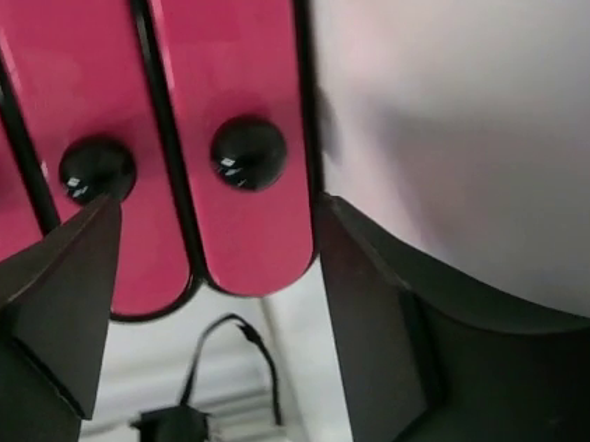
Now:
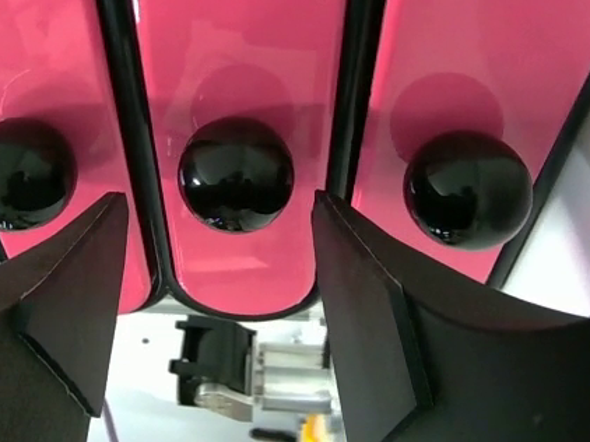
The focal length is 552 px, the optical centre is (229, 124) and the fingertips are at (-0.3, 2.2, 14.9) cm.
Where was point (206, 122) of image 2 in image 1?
[71, 141]
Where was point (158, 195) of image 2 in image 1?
[53, 212]
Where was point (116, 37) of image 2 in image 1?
[2, 97]
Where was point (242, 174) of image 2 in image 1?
[98, 165]
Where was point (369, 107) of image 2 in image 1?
[174, 111]
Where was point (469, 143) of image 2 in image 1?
[241, 121]
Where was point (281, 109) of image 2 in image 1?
[118, 123]
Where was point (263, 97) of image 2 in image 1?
[105, 117]
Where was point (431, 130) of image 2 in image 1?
[218, 119]
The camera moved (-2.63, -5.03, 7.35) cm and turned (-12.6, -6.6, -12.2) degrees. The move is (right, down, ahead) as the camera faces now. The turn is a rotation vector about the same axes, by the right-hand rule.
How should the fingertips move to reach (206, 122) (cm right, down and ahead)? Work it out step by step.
In image 1: (71, 141)
Lens distortion: small
Without the rotation = (71, 141) rotated by (12.6, 6.6, 12.2) degrees = (148, -7)
Parallax in y = -7 − 122 = -129 px
Pixels from centre = -7 − 124 = -131 px
Depth = (focal length × move down − pixels from centre × move ahead) ÷ parallax = (552 × (-5.03) − (-131) × 7.35) ÷ (-129) = (-2776.56 − (-962.85)) ÷ (-129) = -1813.71 ÷ (-129) = 14.1 cm
Right of the camera = (x − centre x) × depth ÷ focal length = (206 − 229) × 14.1 ÷ 552 = -0.6 cm
Down from the camera = (y − centre y) × depth ÷ focal length = (122 − 124) × 14.1 ÷ 552 = -0.1 cm
Offset = (right, down, depth) − fingertips = (-0.6, -0.1, 14.1) − (-0.3, 2.2, 14.9) = (-0.3, -2.3, -0.8) cm
If I closed now, would that point be between the fingertips? no
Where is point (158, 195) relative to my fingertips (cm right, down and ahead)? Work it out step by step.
In image 1: (53, 212)
Lens distortion: small
Without the rotation = (53, 212) rotated by (12.6, 6.6, 12.2) degrees = (120, 59)
Parallax in y = 59 − 195 = -136 px
Pixels from centre = 59 − 124 = -65 px
Depth = (focal length × move down − pixels from centre × move ahead) ÷ parallax = (552 × (-5.03) − (-65) × 7.35) ÷ (-136) = (-2776.56 − (-477.75)) ÷ (-136) = -2298.81 ÷ (-136) = 16.9 cm
Right of the camera = (x − centre x) × depth ÷ focal length = (158 − 229) × 16.9 ÷ 552 = -2.2 cm
Down from the camera = (y − centre y) × depth ÷ focal length = (195 − 124) × 16.9 ÷ 552 = 2.2 cm
Offset = (right, down, depth) − fingertips = (-2.2, 2.2, 16.9) − (-0.3, 2.2, 14.9) = (-1.9, 0.0, 2.0) cm
If I closed now, would that point be between the fingertips? maybe
